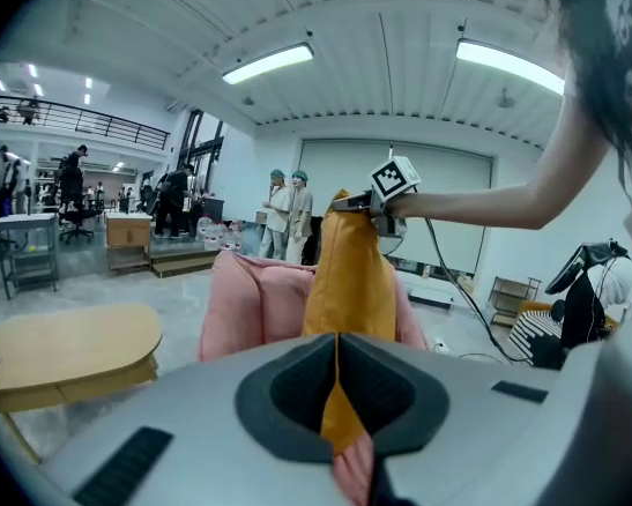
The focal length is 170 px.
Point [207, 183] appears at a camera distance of 176in.
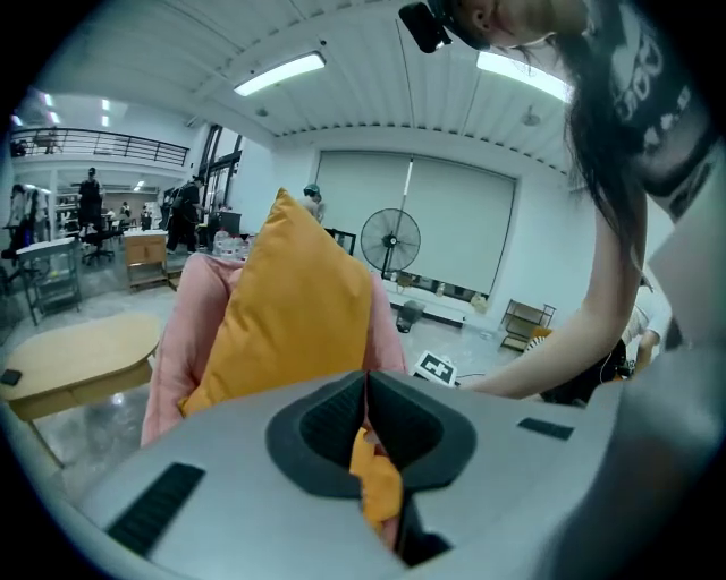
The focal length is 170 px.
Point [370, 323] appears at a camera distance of 20in.
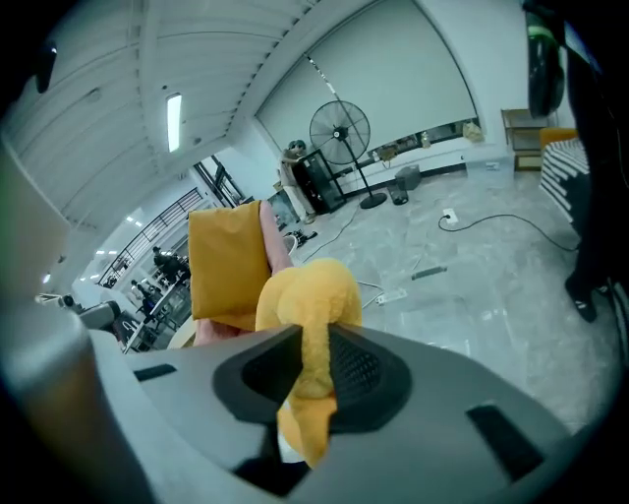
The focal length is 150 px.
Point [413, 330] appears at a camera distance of 25in.
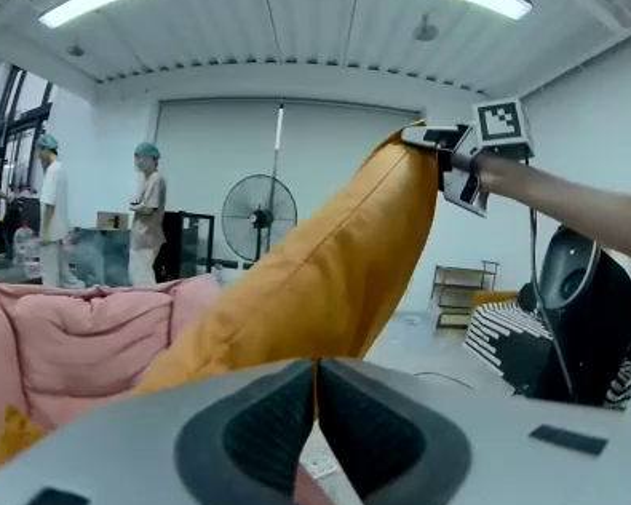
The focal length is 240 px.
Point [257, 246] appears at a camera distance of 86in.
